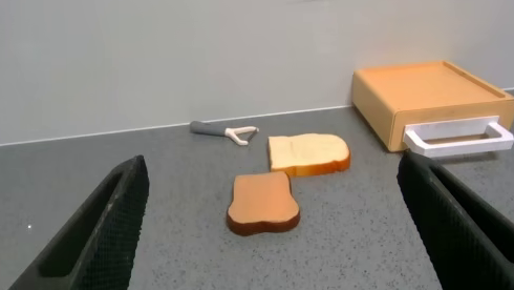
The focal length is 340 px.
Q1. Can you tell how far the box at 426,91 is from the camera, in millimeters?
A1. The camera is 587 millimeters from the box at 426,91.

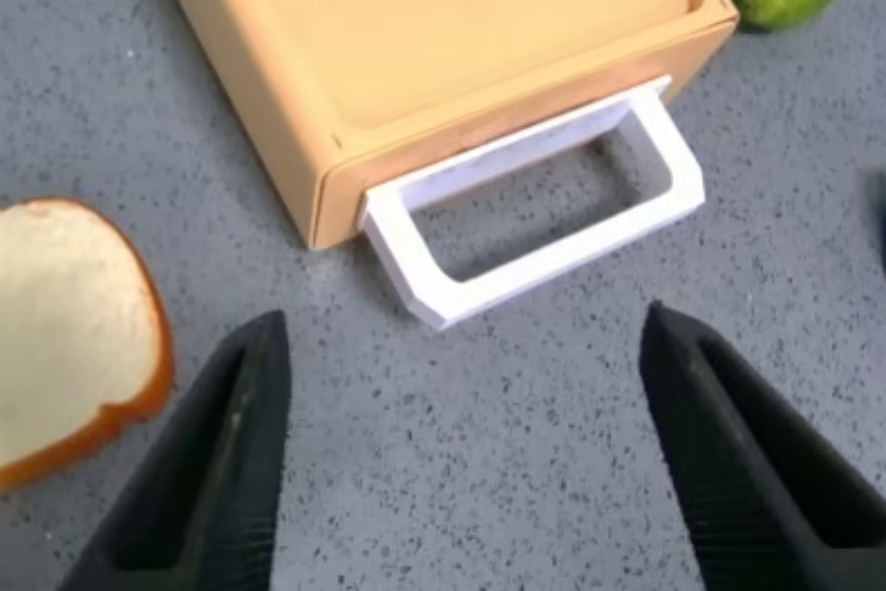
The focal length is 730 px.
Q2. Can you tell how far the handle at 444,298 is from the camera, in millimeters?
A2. The camera is 278 millimeters from the handle at 444,298.

